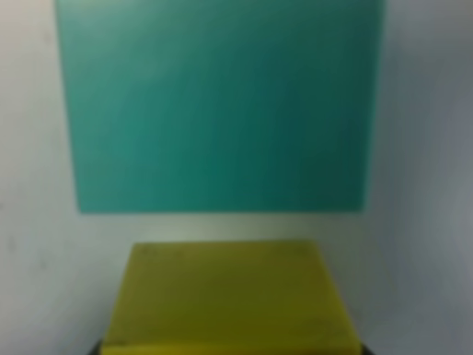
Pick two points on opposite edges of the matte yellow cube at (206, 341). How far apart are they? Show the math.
True size: about 4.3 cm
Opposite edges: (104, 341), (359, 341)
Apparent size = 359 - 104 = 255 px
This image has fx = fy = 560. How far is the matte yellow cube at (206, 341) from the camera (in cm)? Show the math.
Depth = focal length * true size / apparent size = 560 * 4.3 / 255 = 9.4 cm
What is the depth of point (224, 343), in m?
0.093
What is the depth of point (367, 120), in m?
0.111
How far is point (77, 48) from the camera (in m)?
0.105
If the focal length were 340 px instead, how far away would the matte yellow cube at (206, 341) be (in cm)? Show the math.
Depth = focal length * true size / apparent size = 340 * 4.3 / 255 = 5.7 cm
